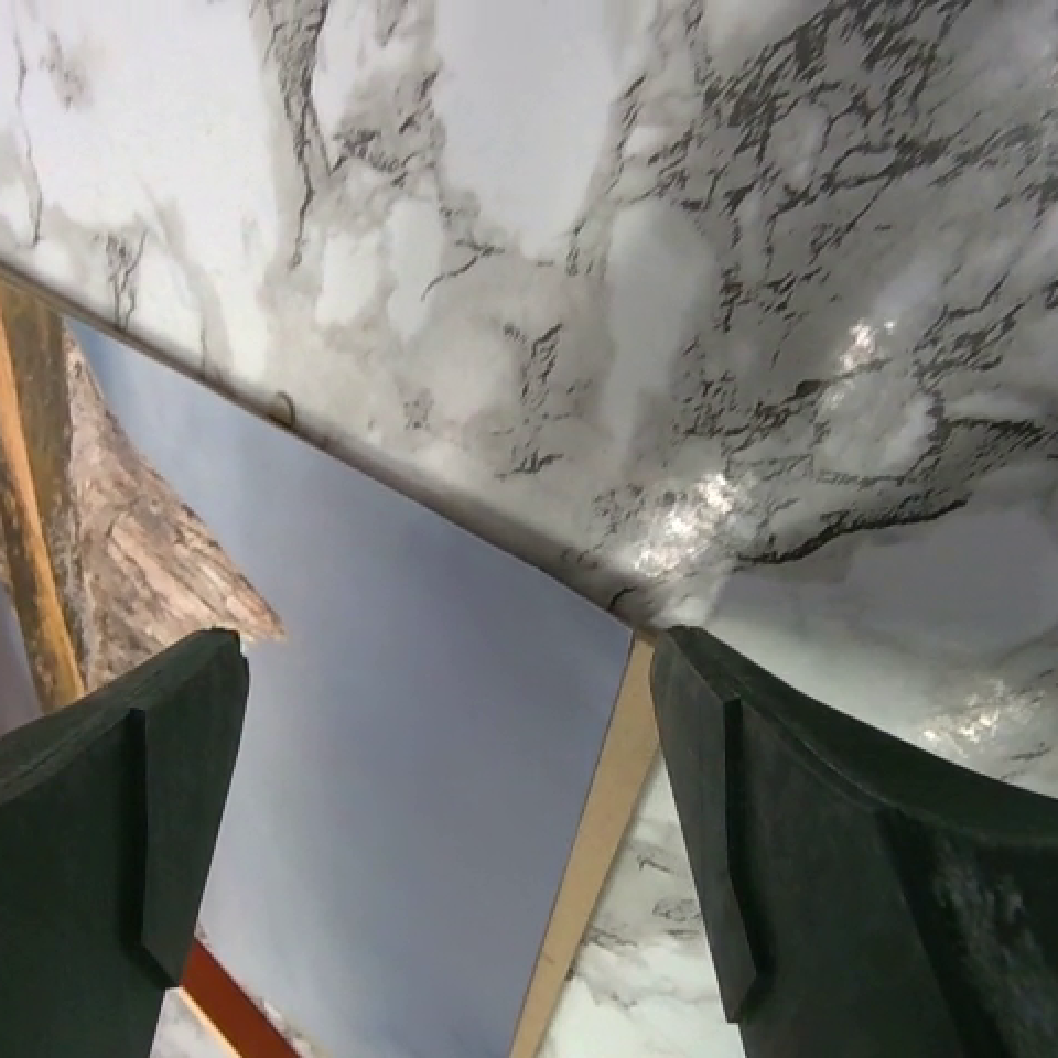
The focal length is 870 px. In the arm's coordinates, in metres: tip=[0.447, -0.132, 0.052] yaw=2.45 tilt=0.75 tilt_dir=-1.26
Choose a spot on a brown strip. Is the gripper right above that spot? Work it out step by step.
Brown strip: at (245, 1026)
Going straight down, the gripper lands at: (562, 563)
Gap right in the image ~ -0.166 m
Gap up in the image ~ -0.311 m
Image right, in the arm's axes = (cos(yaw), sin(yaw)) = (cos(2.45), sin(2.45)) = (-0.770, 0.638)
Image up, in the arm's axes = (-sin(yaw), cos(yaw)) = (-0.638, -0.770)
Move = gap right * image right + gap up * image up = -0.166 * (-0.770, 0.638) + (-0.311) * (-0.638, -0.770) = (0.326, 0.134) m
Target = tip + move = (0.447, -0.132) + (0.326, 0.134) = (0.773, 0.002) m
Distance to move = sqrt(0.326**2 + 0.134**2) = 0.352 m
Lined up (within 0.02 m)? 0.352 >= 0.02, so no
